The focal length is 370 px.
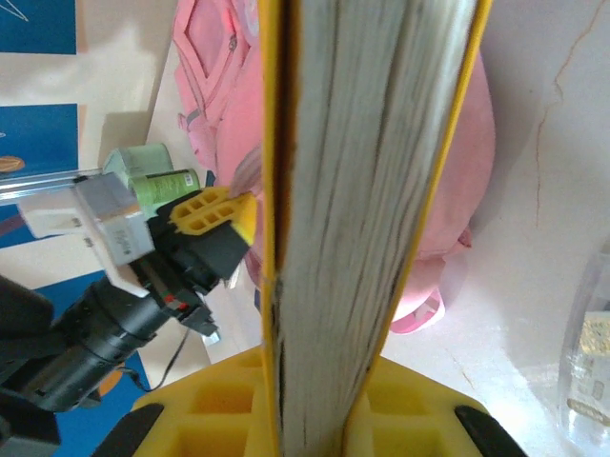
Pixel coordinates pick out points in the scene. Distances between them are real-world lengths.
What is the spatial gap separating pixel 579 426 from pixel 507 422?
58 mm

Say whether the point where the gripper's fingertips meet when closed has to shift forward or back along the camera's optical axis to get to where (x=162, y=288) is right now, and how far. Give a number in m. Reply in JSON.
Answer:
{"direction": "forward", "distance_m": 0.151}

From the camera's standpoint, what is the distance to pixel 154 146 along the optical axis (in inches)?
29.19

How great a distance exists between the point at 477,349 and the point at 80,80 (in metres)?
0.74

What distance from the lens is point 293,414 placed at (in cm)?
5.8

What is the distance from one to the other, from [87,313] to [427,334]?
0.892 feet

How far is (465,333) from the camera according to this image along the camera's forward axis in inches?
11.71

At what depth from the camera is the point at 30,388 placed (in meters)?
0.24

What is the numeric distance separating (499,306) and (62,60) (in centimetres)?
71.7

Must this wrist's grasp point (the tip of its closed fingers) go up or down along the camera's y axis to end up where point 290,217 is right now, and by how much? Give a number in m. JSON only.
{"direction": "up", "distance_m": 0.035}

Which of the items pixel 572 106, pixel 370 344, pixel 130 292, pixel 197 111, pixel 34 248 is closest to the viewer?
pixel 370 344

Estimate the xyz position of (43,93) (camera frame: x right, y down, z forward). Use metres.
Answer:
(-0.458, -0.236, 0.654)

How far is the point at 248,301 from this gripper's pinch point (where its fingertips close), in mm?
533

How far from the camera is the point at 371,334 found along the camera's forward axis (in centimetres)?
5.7

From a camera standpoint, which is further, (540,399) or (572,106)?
(540,399)

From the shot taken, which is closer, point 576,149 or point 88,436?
point 576,149

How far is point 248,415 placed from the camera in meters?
0.06

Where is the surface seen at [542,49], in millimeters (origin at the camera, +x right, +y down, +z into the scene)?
(138, -102, 212)

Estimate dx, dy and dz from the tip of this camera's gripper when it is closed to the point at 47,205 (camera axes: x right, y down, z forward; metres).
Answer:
(-0.142, -0.046, 0.110)

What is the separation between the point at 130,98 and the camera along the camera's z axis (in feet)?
2.47

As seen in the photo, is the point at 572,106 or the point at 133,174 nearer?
the point at 572,106

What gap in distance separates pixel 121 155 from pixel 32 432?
1.827 ft

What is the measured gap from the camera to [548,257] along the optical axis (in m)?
0.23

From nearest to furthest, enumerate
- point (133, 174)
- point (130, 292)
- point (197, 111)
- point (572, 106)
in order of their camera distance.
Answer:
1. point (572, 106)
2. point (130, 292)
3. point (197, 111)
4. point (133, 174)

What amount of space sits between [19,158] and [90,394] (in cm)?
71.3

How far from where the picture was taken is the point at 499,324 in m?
0.27

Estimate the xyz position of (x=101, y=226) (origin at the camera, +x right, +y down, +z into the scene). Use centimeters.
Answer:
(-10.9, 0.0, 20.1)
